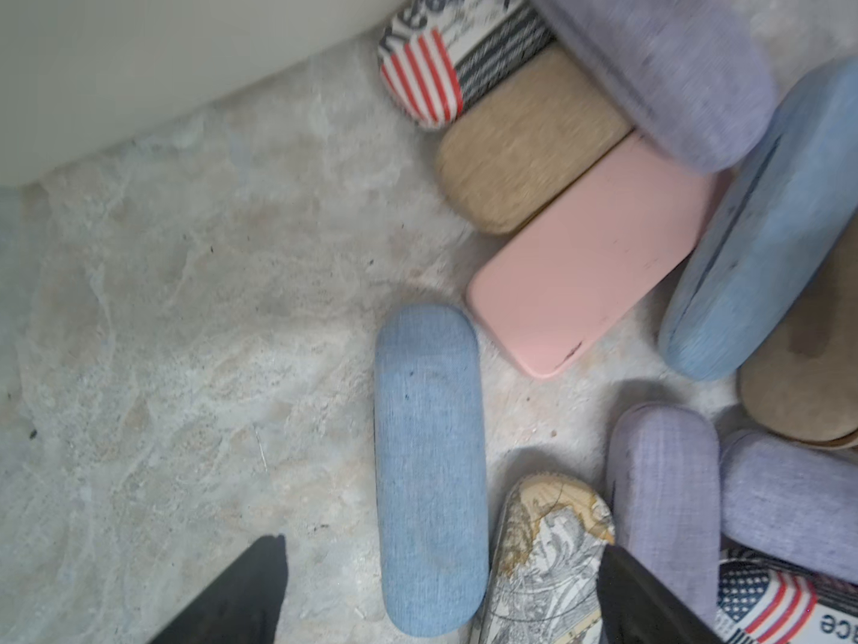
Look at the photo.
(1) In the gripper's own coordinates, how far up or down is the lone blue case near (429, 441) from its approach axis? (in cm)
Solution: 5.7 centimetres down
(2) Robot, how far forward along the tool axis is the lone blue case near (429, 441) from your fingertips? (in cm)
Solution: 9.5 centimetres
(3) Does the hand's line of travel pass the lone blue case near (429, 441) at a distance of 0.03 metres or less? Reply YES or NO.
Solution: NO
